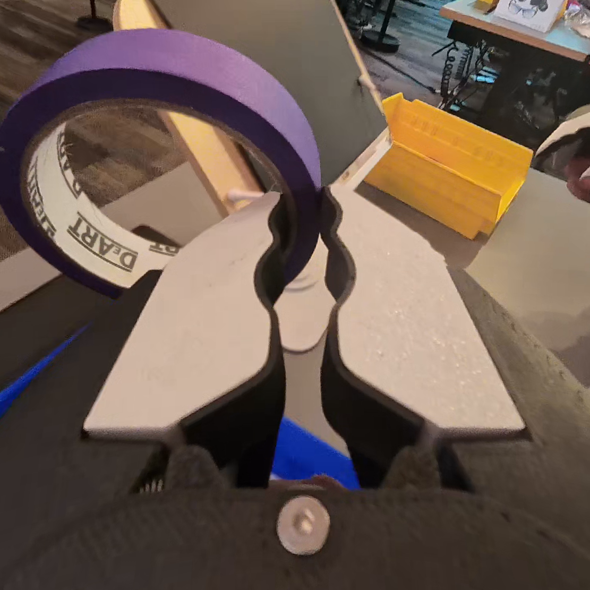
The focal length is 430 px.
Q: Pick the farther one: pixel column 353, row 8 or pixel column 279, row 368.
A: pixel column 353, row 8
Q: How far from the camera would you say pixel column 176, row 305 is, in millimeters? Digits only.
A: 86
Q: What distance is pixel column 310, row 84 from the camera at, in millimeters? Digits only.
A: 412
